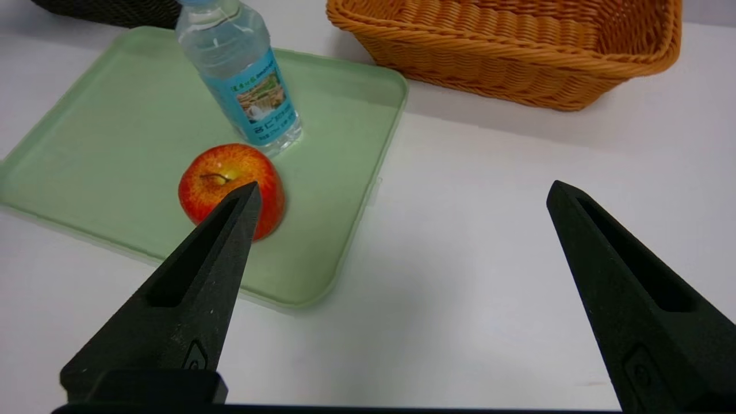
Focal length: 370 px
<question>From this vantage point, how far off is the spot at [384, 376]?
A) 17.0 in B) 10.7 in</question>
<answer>B</answer>
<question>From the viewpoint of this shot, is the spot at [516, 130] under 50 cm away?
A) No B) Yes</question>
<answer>B</answer>
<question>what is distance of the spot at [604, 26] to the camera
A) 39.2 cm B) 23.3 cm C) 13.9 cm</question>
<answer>A</answer>
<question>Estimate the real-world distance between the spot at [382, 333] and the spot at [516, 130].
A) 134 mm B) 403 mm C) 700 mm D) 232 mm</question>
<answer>D</answer>
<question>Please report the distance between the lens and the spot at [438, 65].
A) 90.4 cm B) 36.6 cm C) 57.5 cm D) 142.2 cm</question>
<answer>B</answer>
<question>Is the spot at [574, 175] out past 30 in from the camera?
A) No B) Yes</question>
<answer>A</answer>
